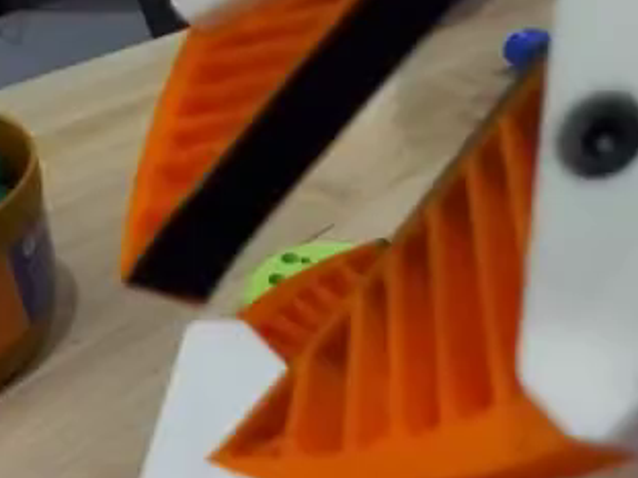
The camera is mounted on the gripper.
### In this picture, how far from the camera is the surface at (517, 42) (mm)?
Roughly 634 millimeters.

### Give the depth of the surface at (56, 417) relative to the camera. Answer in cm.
Roughly 36.3 centimeters.

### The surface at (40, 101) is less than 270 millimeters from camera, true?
No.

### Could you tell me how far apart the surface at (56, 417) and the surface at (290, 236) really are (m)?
Roughly 0.174 meters.

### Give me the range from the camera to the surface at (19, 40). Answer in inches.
Roughly 59.7 inches.

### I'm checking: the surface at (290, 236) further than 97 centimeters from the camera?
No.

